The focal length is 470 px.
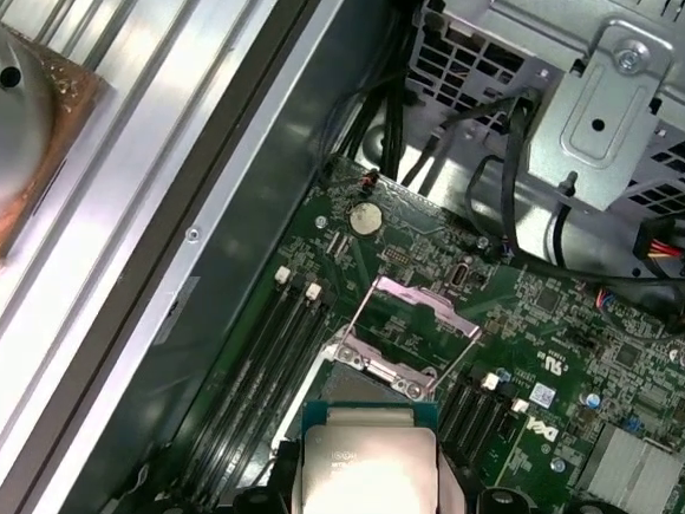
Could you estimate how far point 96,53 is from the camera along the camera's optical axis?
330 mm

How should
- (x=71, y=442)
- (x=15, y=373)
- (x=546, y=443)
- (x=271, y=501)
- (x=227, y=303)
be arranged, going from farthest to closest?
(x=15, y=373) > (x=546, y=443) > (x=227, y=303) > (x=71, y=442) > (x=271, y=501)

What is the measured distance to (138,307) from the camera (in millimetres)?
139

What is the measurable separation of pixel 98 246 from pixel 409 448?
26.3cm

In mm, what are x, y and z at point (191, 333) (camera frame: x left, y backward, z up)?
(70, -217, -36)

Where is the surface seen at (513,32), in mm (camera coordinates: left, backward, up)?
(-81, -221, 106)

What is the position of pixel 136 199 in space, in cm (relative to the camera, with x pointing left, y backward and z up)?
(14.1, -32.0, 4.0)

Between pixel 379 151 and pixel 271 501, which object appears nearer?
pixel 271 501

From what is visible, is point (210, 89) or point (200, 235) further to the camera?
point (210, 89)

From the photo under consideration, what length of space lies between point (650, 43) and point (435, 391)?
0.693 ft

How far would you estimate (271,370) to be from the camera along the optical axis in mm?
282

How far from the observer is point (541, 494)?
0.900 feet

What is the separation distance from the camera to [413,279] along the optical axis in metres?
0.29

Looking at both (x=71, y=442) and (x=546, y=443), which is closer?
(x=71, y=442)

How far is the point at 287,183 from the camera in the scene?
0.25m

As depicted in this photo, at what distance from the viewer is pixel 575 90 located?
21.5 cm

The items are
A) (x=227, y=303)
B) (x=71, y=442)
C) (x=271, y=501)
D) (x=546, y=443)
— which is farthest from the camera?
(x=546, y=443)

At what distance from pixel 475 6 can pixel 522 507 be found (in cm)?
21.4

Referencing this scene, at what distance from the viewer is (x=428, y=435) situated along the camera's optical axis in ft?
0.48

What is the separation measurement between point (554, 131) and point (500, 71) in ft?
0.17

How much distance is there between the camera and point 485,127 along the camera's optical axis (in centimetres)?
30.5

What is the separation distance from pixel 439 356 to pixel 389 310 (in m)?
0.04

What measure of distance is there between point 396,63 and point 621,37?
12.3cm
